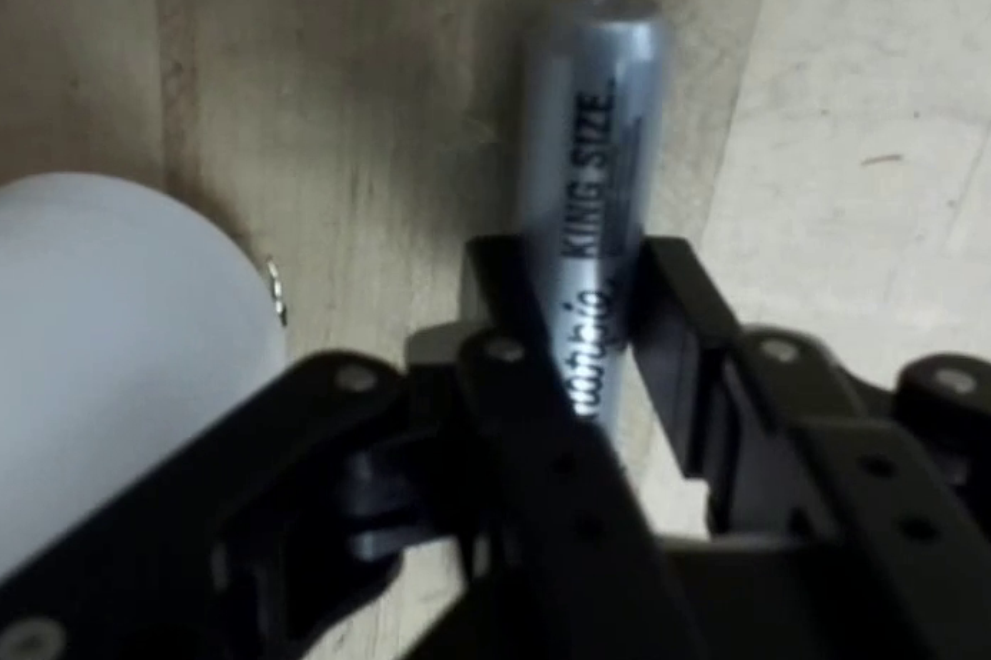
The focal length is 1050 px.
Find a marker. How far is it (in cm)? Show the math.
Position in the image: (594, 143)
Edge pixels: (516, 198), (643, 212)
Size in pixels = sqrt((643 - 516)^2 + (212 - 198)^2) = 128 px
Physical size: about 1.9 cm
Distance from the camera = focal length * physical size / size in pixels = 1050 * 1.9 / 128 = 15.6 cm
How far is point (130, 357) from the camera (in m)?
0.139
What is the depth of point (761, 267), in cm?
18.6
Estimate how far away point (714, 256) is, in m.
0.185
